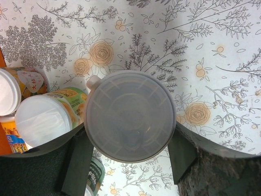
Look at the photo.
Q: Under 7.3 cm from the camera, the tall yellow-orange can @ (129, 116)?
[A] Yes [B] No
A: [B]
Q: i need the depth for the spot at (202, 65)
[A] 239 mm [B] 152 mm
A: [A]
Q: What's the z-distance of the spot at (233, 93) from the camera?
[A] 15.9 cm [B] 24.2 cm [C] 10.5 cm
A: [B]
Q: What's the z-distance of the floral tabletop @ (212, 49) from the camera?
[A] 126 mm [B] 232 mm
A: [B]
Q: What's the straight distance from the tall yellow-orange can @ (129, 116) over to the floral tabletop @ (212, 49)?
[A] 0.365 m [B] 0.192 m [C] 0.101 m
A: [B]
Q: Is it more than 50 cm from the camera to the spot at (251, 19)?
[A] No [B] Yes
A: [A]
